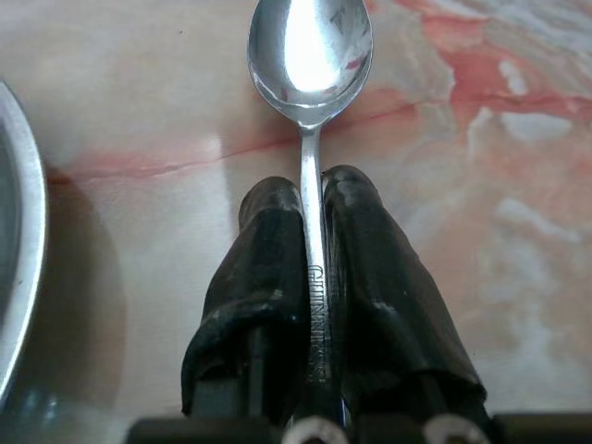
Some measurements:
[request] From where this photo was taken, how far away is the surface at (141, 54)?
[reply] 14.9 cm.
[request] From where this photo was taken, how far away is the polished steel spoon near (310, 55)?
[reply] 11.9 cm.
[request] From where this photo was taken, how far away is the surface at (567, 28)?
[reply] 20.1 cm.
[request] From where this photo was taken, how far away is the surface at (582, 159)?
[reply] 14.9 cm.
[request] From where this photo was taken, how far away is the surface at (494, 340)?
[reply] 10.5 cm.
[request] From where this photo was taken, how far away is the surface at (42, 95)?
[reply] 13.1 cm.
